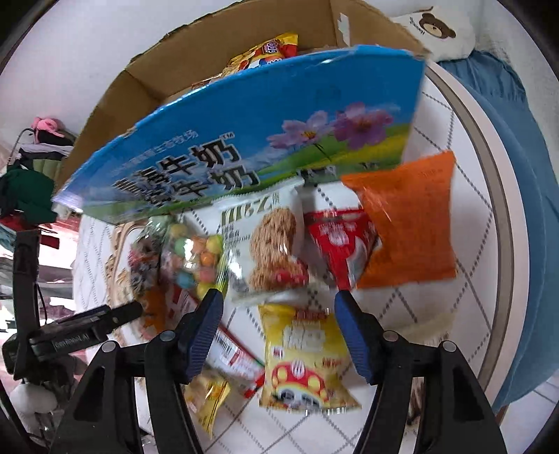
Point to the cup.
I can't see the cup here.
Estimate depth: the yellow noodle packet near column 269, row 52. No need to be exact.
It's 7 in away.
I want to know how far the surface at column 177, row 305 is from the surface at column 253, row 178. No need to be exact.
6 in
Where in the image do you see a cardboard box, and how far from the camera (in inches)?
column 245, row 140, 4 in
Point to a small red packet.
column 342, row 244
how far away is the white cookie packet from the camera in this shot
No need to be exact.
Roughly 6 in.
